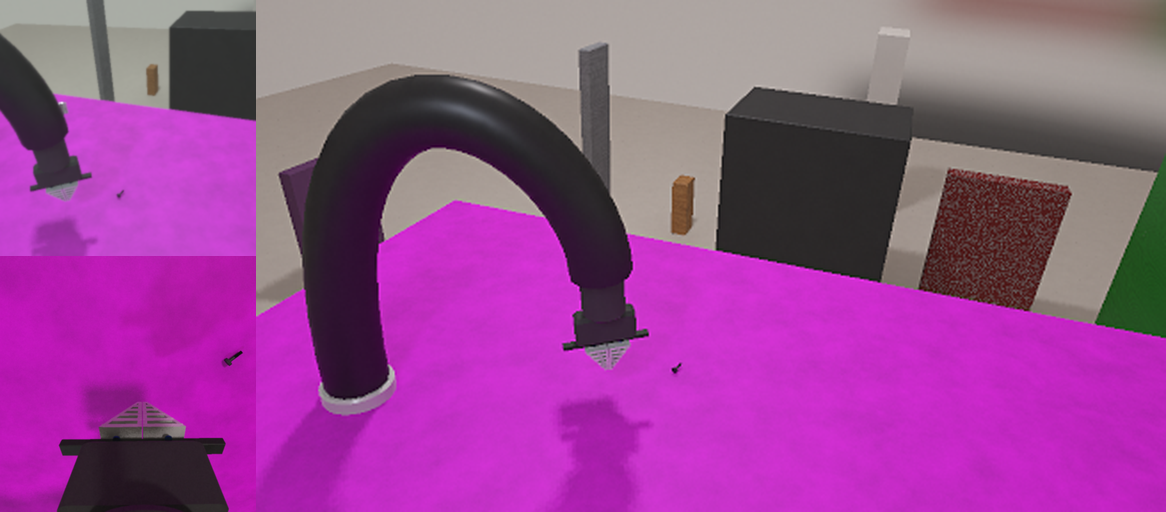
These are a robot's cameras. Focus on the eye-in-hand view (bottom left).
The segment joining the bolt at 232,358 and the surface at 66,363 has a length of 18.6 cm.
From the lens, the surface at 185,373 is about 19.1 cm away.
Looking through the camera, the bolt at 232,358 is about 17.3 cm away.
